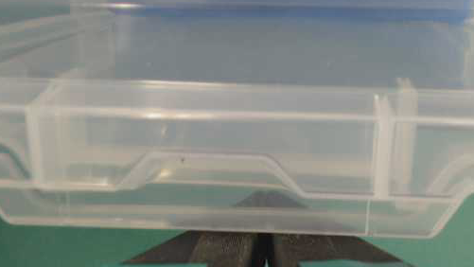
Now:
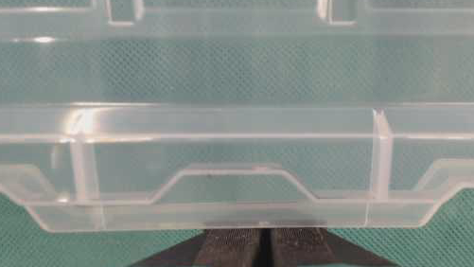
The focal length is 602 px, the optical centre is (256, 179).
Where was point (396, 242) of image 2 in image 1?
out of view
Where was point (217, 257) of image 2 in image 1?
on the gripper
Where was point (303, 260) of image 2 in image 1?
on the gripper
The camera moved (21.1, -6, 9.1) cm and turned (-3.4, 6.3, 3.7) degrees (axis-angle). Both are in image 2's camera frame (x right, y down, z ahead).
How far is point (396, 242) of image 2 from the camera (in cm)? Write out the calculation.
Same point in image 1: out of view, so can't triangulate
Depth by eye ≈ 19.0 cm
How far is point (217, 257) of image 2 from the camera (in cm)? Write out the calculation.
Same point in image 1: it moves with the camera, so can't triangulate
Depth by eye ≈ 10.2 cm
